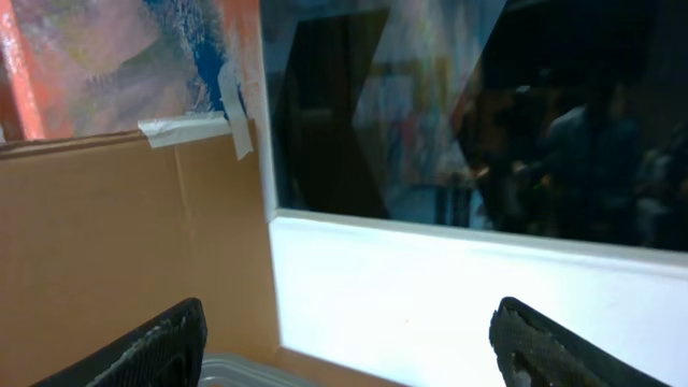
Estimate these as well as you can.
What's the range from the camera to the spot at x=636, y=39?
Maybe 51.6 centimetres.
Which sits further from the lens, the spot at x=176, y=246 or the spot at x=57, y=141?
Farther: the spot at x=176, y=246
what depth is the spot at x=418, y=186 at
It's roughly 71.0 centimetres from the lens.
How much distance separates the camera from the spot at x=608, y=349?
The camera is 59.7 centimetres from the spot at x=608, y=349.
The spot at x=321, y=88 — depth?
Depth: 74.6 centimetres.
is the spot at x=398, y=103 closer than 54 centimetres to the camera
nope
How far apart, point to point, are the spot at x=418, y=186 and the spot at x=176, y=246?
Roughly 47.1 centimetres.
